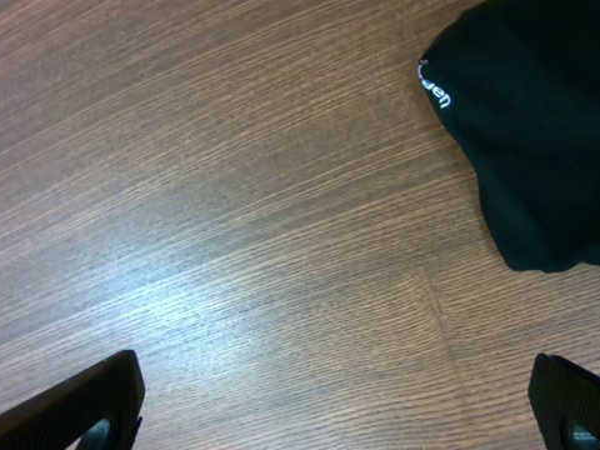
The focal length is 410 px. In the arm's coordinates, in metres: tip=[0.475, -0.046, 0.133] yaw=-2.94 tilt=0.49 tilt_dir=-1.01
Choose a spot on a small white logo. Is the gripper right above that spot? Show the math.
Small white logo: pixel (444, 99)
Spot straight below the gripper: (391, 291)
Gap right in the image ≈ 0.029 m
Gap up in the image ≈ 0.103 m
Image right, in the arm's axes = (cos(yaw), sin(yaw)) = (cos(-2.94), sin(-2.94)) = (-0.980, -0.200)
Image up, in the arm's axes = (-sin(yaw), cos(yaw)) = (0.200, -0.980)
Move = gap right · image right + gap up · image up = 0.029 · (-0.980, -0.200) + 0.103 · (0.200, -0.980) = (-0.008, -0.107) m
Goal = tip + move = (0.475, -0.046) + (-0.008, -0.107) = (0.467, -0.153) m
Distance to move = √((-0.008)² + (-0.107)²) = 0.107 m
Lined up (within 0.02 m)? 0.107 ≥ 0.02, so no
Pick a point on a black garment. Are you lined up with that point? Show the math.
Black garment: pixel (589, 89)
Spot straight below the gripper: (391, 291)
Gap right in the image ≈ 0.097 m
Gap up in the image ≈ 0.103 m
Image right, in the arm's axes = (cos(yaw), sin(yaw)) = (cos(-2.94), sin(-2.94)) = (-0.980, -0.200)
Image up, in the arm's axes = (-sin(yaw), cos(yaw)) = (0.200, -0.980)
Move = gap right · image right + gap up · image up = 0.097 · (-0.980, -0.200) + 0.103 · (0.200, -0.980) = (-0.074, -0.120) m
Goal = tip + move = (0.475, -0.046) + (-0.074, -0.120) = (0.401, -0.166) m
Distance to move = √((-0.074)² + (-0.120)²) = 0.141 m
Lined up (within 0.02 m)? 0.141 ≥ 0.02, so no
